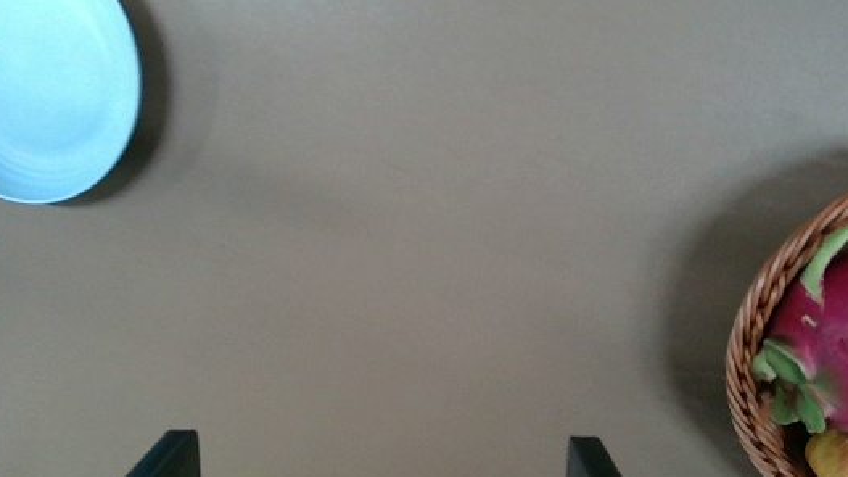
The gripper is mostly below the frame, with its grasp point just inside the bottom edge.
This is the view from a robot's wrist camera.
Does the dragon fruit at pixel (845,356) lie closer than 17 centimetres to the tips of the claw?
no
